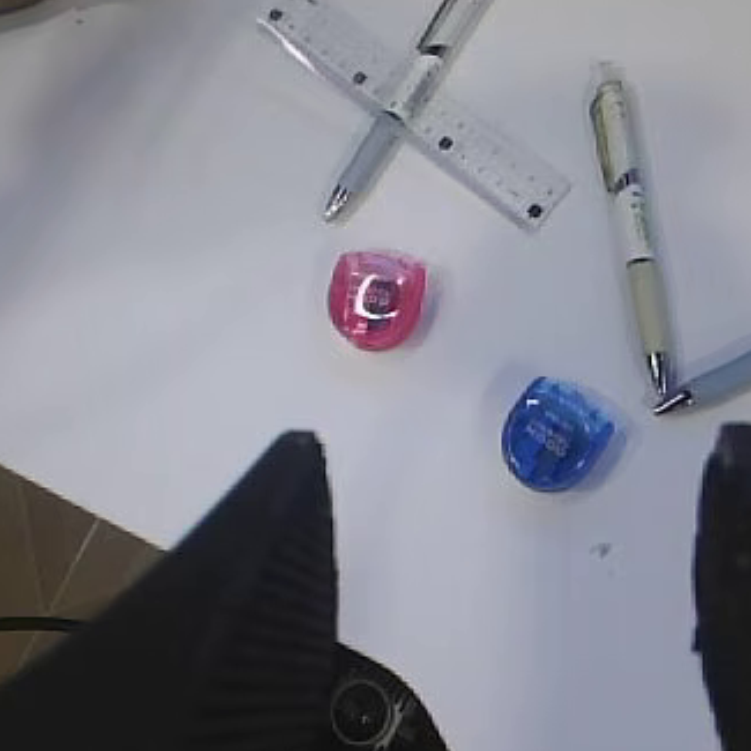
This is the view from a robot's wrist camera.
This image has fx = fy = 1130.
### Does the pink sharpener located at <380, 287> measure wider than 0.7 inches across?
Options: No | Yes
Yes

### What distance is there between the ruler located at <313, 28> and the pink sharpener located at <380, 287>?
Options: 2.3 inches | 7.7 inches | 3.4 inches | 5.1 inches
5.1 inches

